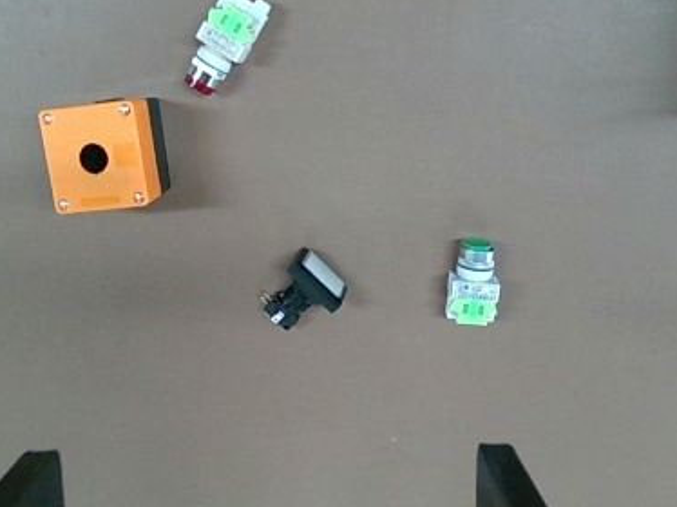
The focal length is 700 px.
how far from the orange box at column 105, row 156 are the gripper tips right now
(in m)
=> 0.382
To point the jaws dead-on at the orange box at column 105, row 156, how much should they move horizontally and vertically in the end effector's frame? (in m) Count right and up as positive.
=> (-0.144, 0.061)
